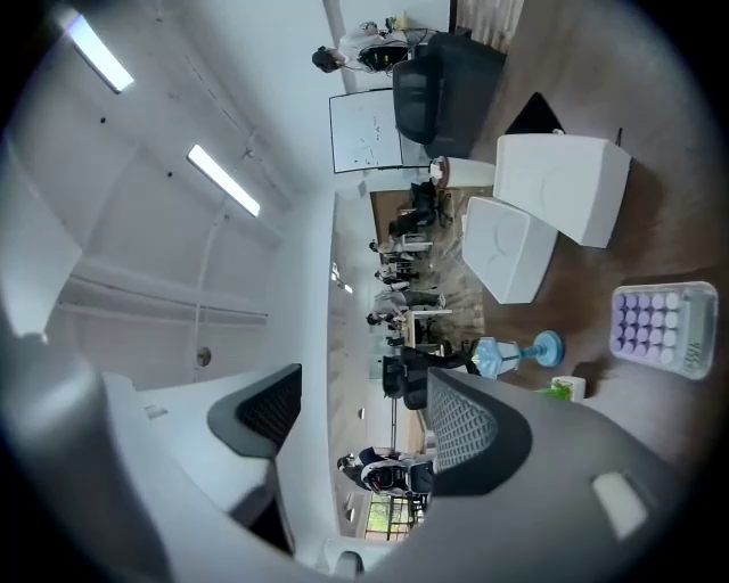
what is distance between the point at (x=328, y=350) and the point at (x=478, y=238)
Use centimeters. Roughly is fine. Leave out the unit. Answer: 279
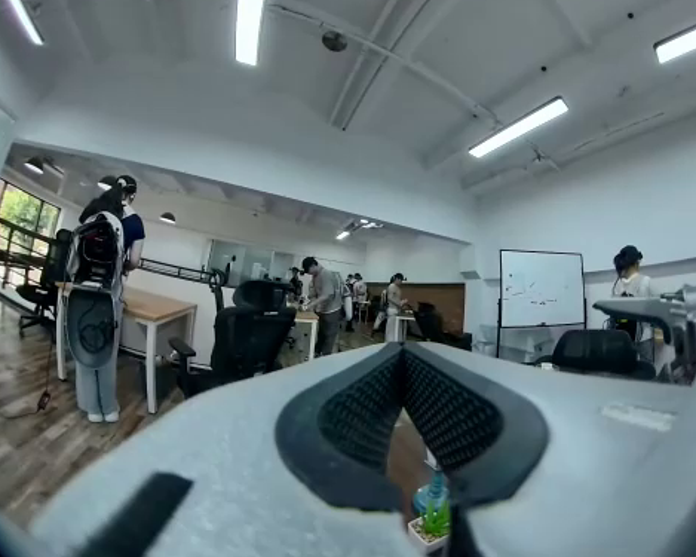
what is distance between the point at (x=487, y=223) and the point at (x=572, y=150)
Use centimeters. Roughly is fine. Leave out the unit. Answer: 183
